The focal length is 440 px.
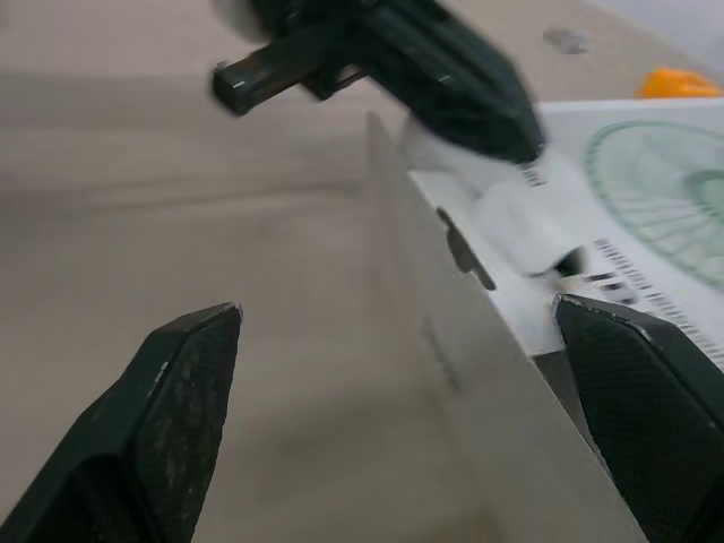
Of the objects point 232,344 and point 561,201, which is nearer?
point 232,344

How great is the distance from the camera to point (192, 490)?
71mm

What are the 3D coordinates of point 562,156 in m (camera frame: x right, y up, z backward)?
(0.069, 0.042, -0.152)

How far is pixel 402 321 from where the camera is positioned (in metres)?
0.193

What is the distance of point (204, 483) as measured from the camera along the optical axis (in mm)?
76

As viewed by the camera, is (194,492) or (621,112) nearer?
(194,492)

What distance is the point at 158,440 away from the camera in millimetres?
61

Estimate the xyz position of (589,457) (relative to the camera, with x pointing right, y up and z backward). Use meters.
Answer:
(0.042, -0.034, -0.081)

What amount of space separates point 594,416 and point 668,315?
0.152 ft

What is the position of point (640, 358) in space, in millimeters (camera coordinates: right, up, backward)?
(44, -13, -70)

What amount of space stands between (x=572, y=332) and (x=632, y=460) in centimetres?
2.9

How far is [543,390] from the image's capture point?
90 millimetres

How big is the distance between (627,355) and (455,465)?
3.77 inches

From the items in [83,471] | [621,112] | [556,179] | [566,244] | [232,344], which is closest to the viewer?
[83,471]

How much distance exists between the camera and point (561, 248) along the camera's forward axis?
0.118 meters

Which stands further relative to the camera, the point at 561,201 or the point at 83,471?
the point at 561,201

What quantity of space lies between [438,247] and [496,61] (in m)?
0.064

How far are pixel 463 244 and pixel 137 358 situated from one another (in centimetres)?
9.0

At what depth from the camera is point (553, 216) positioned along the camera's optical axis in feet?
0.426

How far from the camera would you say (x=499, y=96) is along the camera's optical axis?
0.138 metres

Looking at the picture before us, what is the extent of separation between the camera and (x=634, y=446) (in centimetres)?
7.1

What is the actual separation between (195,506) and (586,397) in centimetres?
7.3

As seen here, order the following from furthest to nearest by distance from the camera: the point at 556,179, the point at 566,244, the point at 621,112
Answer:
the point at 621,112 → the point at 556,179 → the point at 566,244
